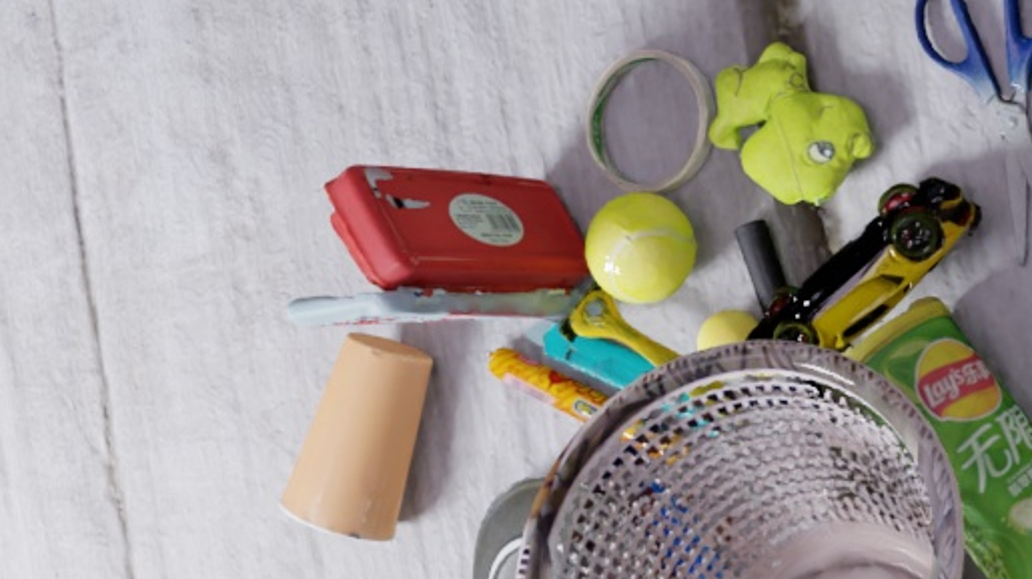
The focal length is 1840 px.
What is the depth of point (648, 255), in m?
1.050
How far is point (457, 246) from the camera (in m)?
1.029
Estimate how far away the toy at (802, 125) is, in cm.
104.8
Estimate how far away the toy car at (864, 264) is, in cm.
100.2
